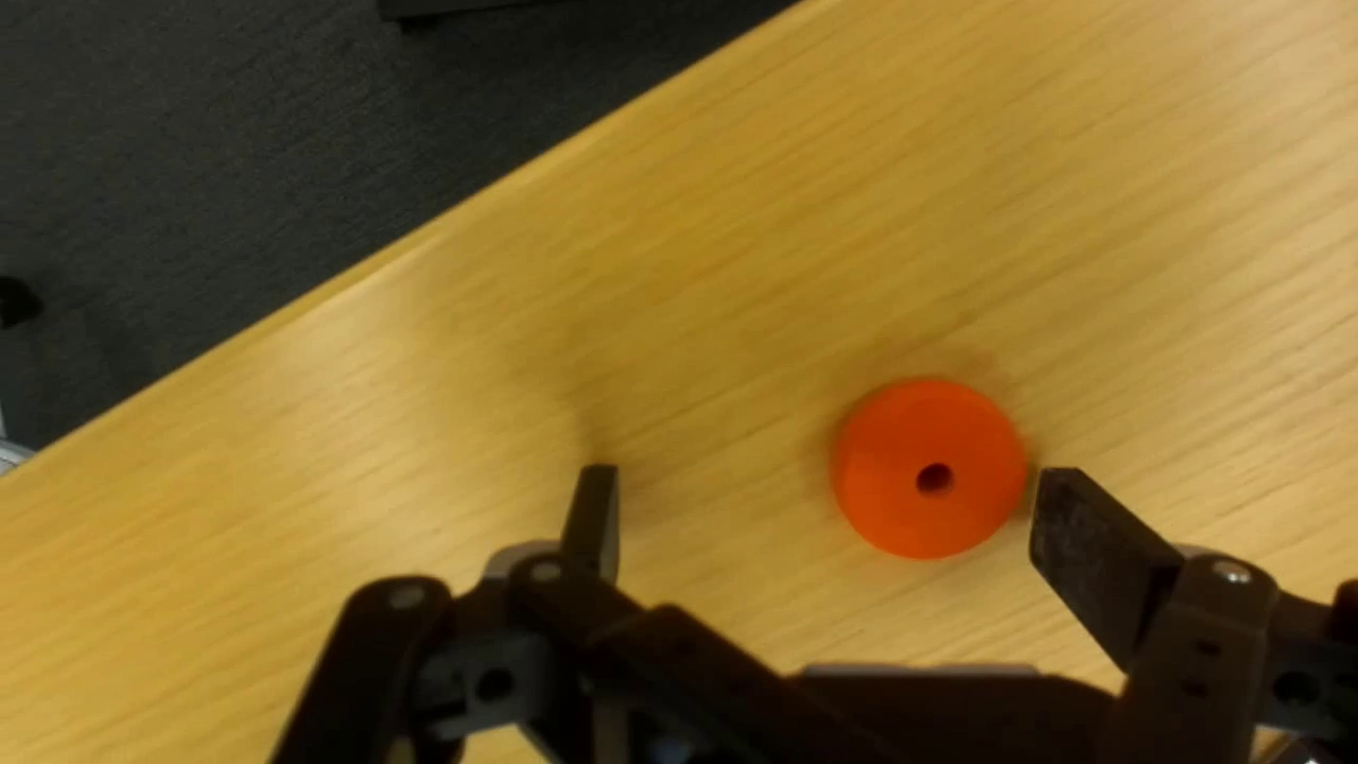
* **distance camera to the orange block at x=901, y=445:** 15cm
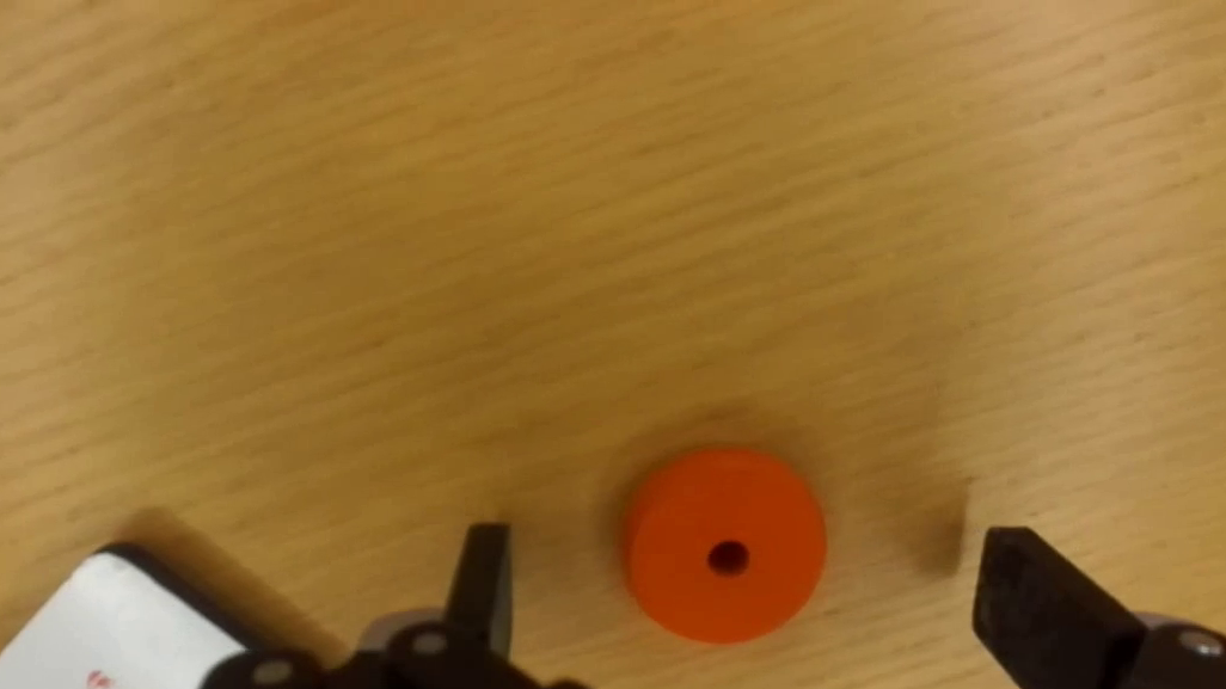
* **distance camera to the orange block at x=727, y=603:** 16cm
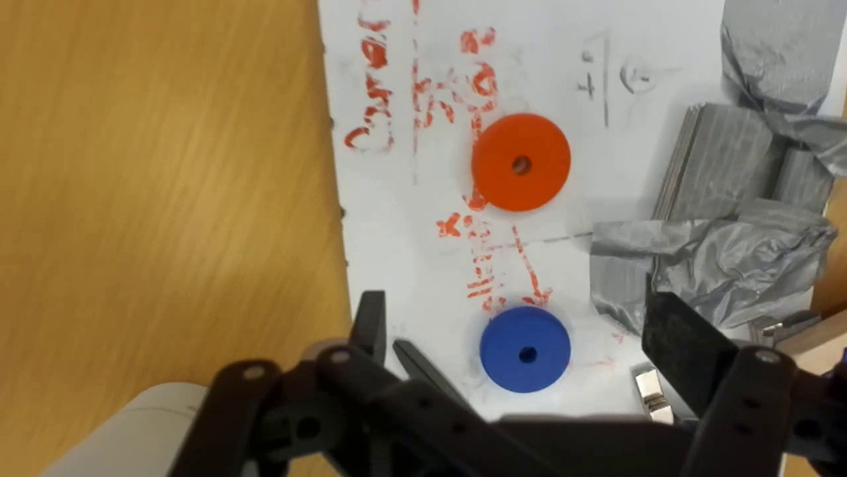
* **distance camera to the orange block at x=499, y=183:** 18cm
